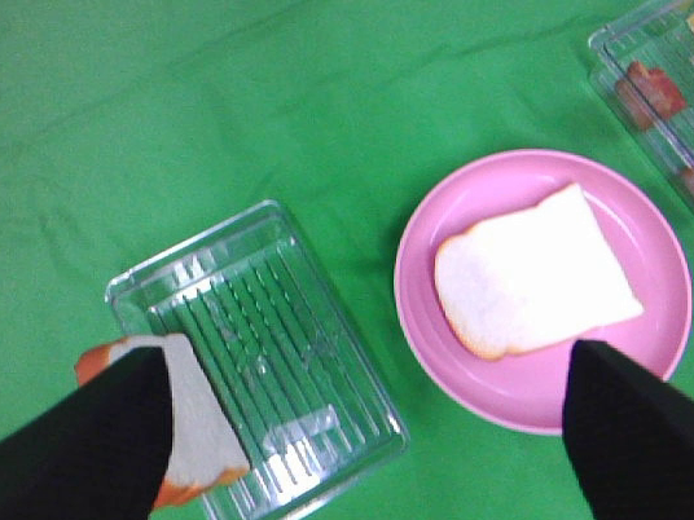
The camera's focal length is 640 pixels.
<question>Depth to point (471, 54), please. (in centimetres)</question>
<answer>52.8 centimetres</answer>
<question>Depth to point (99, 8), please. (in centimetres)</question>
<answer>54.4 centimetres</answer>
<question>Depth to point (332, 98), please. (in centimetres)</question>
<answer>52.2 centimetres</answer>
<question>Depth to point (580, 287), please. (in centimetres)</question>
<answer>45.7 centimetres</answer>
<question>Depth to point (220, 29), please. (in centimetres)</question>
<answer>53.8 centimetres</answer>
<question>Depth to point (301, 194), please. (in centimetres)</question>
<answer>50.5 centimetres</answer>
